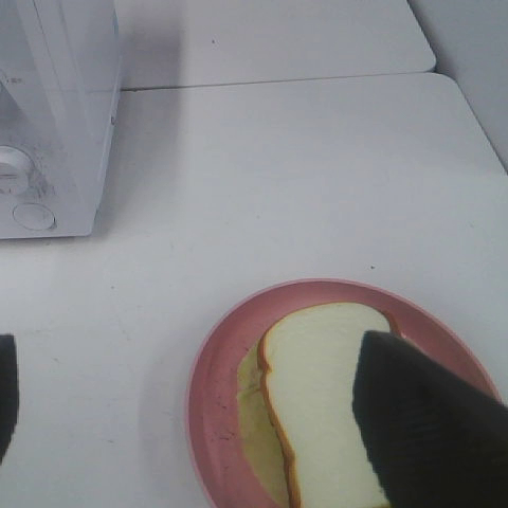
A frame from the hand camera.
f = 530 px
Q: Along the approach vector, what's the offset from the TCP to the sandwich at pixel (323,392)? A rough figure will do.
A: Estimated 7 in.
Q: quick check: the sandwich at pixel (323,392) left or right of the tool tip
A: Hmm, right.
